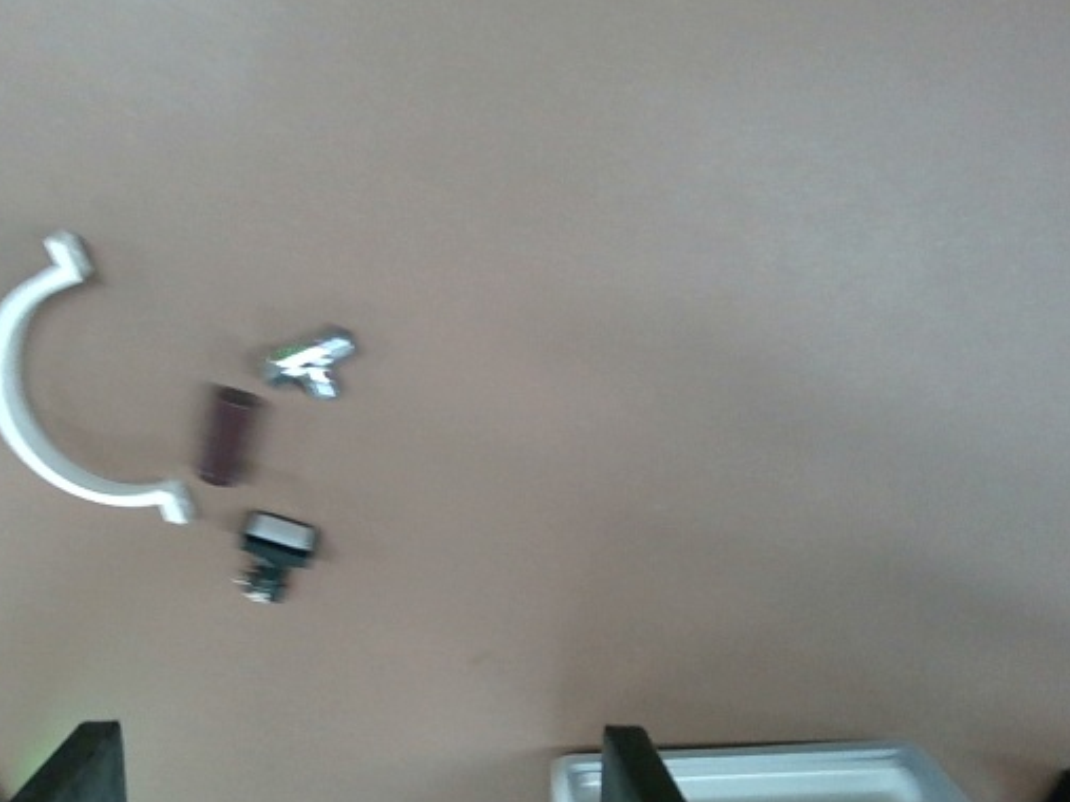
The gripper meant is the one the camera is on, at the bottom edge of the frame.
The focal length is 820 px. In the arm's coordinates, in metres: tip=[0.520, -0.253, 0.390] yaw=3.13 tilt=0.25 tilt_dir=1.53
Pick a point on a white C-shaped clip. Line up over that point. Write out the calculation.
White C-shaped clip: at (72, 269)
Spot straight below the gripper: (399, 356)
Gap right in the image ≈ -0.202 m
Gap up in the image ≈ 0.064 m
Image right, in the arm's axes = (cos(yaw), sin(yaw)) = (cos(3.13), sin(3.13)) = (-1.000, 0.012)
Image up, in the arm's axes = (-sin(yaw), cos(yaw)) = (-0.012, -1.000)
Move = gap right × image right + gap up × image up = -0.202 × (-1.000, 0.012) + 0.064 × (-0.012, -1.000) = (0.201, -0.066) m
Target = tip + move = (0.520, -0.253) + (0.201, -0.066) = (0.721, -0.319) m
Distance to move = √(0.201² + (-0.066)²) = 0.212 m
Lined up before moving (within 0.02 m)? 0.212 ≥ 0.02, so no
